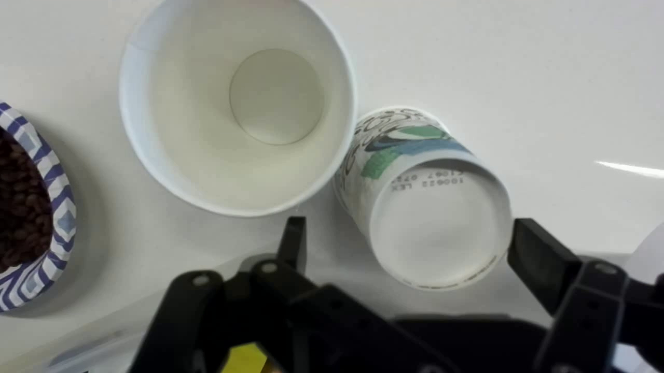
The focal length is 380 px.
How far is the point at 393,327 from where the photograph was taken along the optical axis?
0.271 ft

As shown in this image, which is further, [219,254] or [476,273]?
[219,254]

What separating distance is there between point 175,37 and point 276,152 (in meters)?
0.10

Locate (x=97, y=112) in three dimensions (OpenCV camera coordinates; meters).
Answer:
(-0.158, -0.050, 0.255)

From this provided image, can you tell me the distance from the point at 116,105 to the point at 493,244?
0.24 m

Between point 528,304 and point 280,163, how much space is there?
226 mm

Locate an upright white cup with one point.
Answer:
(238, 114)

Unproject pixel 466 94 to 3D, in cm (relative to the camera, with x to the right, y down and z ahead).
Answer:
(8.8, -6.3, 25.5)

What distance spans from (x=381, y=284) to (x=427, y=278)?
12.7 cm

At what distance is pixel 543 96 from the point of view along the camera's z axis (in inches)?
10.09

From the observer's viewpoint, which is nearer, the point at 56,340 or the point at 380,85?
the point at 380,85

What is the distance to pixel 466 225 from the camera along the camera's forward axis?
0.17m

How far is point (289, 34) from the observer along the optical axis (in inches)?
7.25

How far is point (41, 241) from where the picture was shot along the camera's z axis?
0.25 metres

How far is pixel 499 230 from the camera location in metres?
0.17

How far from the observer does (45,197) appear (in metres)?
0.25

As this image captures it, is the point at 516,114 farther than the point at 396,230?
Yes

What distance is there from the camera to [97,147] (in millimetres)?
261
